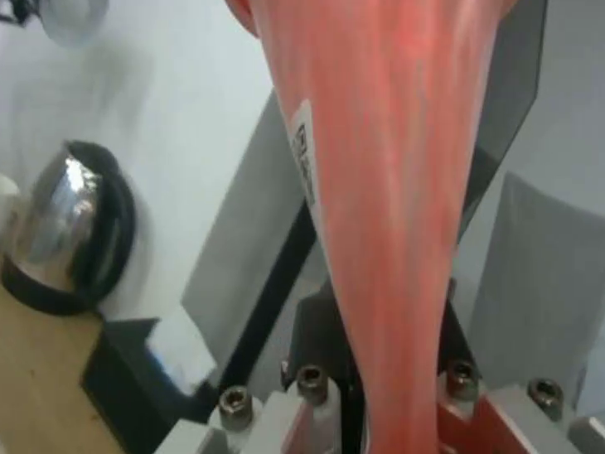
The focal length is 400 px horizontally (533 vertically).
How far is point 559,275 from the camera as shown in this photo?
3.893ft

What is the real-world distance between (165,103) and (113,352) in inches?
14.77

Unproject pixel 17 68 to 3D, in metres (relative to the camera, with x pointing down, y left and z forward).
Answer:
(-0.294, 0.702, 1.046)

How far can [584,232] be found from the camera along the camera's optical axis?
3.643ft

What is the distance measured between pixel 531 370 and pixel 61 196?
140.3 centimetres

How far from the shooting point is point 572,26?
218.0cm

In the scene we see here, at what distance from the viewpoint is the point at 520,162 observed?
2264mm

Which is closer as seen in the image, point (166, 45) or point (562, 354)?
point (166, 45)

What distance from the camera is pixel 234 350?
865 mm

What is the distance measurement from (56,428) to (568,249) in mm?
1332

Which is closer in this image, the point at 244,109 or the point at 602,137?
the point at 244,109

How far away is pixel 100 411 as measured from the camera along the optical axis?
0.657 meters

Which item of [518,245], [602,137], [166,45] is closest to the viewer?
[166,45]

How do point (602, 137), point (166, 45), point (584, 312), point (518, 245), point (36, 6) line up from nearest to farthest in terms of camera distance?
point (36, 6) → point (166, 45) → point (584, 312) → point (518, 245) → point (602, 137)

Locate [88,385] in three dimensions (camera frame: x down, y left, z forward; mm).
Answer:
(198, 353, 673)

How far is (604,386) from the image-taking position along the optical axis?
179.8 cm

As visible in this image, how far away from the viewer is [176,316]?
72.0 cm

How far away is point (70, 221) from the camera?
2.417 feet

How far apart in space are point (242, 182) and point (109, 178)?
0.785 feet

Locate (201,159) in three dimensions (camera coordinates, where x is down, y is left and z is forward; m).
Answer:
(-0.094, 0.185, 0.766)

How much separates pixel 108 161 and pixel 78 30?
7.07 inches

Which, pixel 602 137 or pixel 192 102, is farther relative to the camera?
pixel 602 137

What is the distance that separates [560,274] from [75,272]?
131.7 cm
